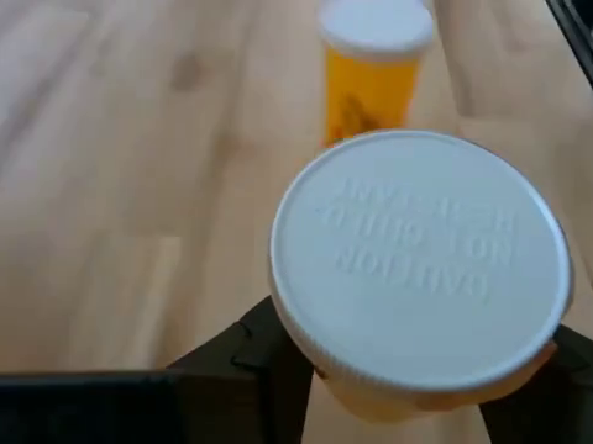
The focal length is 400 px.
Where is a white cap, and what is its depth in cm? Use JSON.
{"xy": [420, 259], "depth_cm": 6.3}
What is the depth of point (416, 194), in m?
0.069
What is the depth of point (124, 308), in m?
0.153
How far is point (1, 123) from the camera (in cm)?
19.8
